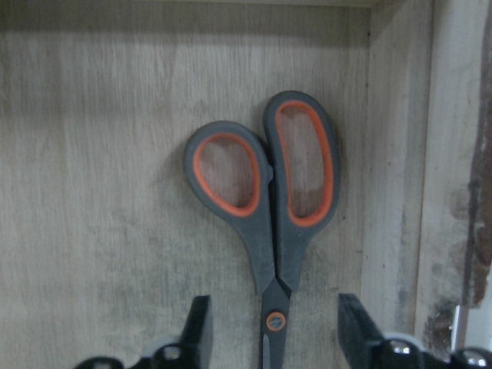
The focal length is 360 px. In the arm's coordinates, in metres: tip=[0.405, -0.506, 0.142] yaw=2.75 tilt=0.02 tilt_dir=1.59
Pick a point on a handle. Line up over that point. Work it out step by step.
Handle: pixel (294, 231)
Where the gripper would land: (270, 289)
Error right in the picture ≈ 0.013 m
Error up in the picture ≈ 0.031 m
Picture right, in the arm's axes = (cos(yaw), sin(yaw)) = (cos(2.75), sin(2.75)) = (-0.924, 0.382)
Picture up, in the arm's axes = (-sin(yaw), cos(yaw)) = (-0.382, -0.924)
Move = error right × picture right + error up × picture up = 0.013 × (-0.924, 0.382) + 0.031 × (-0.382, -0.924) = (-0.024, -0.024) m
Target = tip + move = (0.405, -0.506) + (-0.024, -0.024) = (0.381, -0.530) m
Length of the move = √((-0.024)² + (-0.024)²) = 0.034 m
Lined up before moving (within 0.02 m)? 0.034 ≥ 0.02, so no
